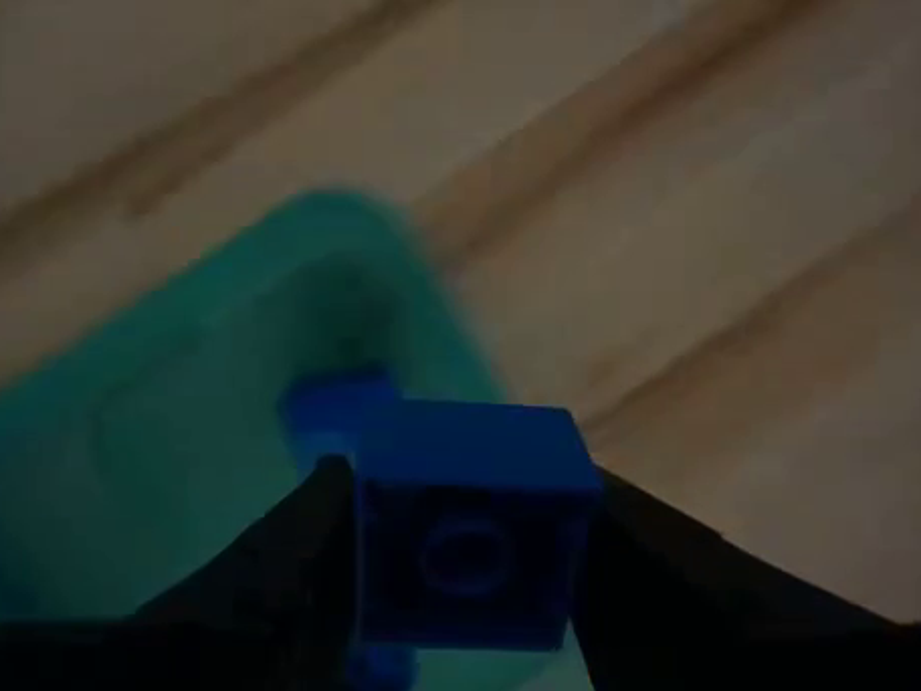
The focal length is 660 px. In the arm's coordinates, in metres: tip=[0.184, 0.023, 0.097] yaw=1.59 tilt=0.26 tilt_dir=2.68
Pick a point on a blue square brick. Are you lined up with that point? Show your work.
Blue square brick: at (469, 520)
Going straight down, the gripper lands at: (459, 484)
Gap right in the image: about -0.005 m
Gap up in the image: about 0.003 m
Image right, in the arm's axes = (cos(yaw), sin(yaw)) = (cos(1.59), sin(1.59)) = (-0.019, 1.000)
Image up, in the arm's axes = (-sin(yaw), cos(yaw)) = (-1.000, -0.019)
Move = gap right * image right + gap up * image up = -0.005 * (-0.019, 1.000) + 0.003 * (-1.000, -0.019) = (-0.003, -0.005) m
New position = tip + move = (0.184, 0.023) + (-0.003, -0.005) = (0.181, 0.018) m
Length of the move = sqrt((-0.003)^2 + (-0.005)^2) = 0.006 m
Lined up (within 0.02 m)? 0.006 < 0.02, so yes
